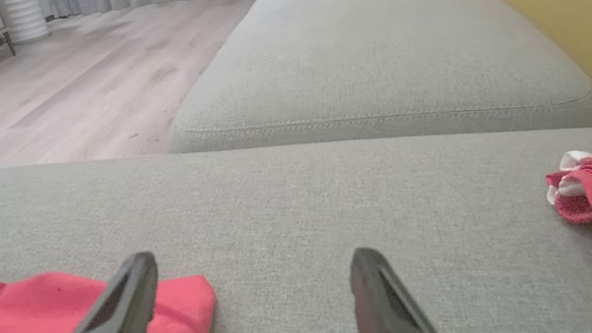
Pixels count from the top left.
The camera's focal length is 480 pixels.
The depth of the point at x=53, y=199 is 16 in.
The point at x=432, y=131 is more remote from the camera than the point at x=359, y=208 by 10 in.
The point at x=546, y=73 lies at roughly 24 in from the camera.
